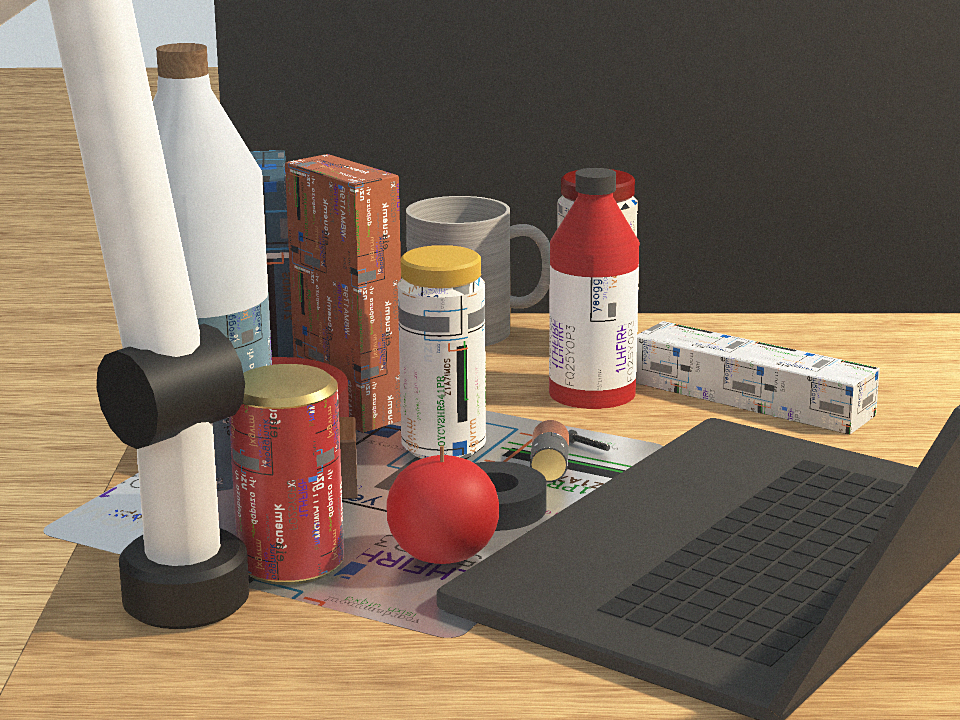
| the box seen at 347,278 camera range | 4.2 ft |
| farther from camera (the spot at pixel 659,207 vs the bottle seen at 593,299) | the spot at pixel 659,207 |
| which farther the laptop seen at 727,564 vs the spot at pixel 938,288 | the spot at pixel 938,288 |
| the spot at pixel 638,608 or the spot at pixel 151,88 farther away | the spot at pixel 151,88 |
| deeper of the spot at pixel 852,101 and the spot at pixel 116,85 | the spot at pixel 852,101 |
| depth of the spot at pixel 610,586 | 3.5 ft |
| the spot at pixel 638,608 to the box seen at 347,278 straight line | 1.2 ft |
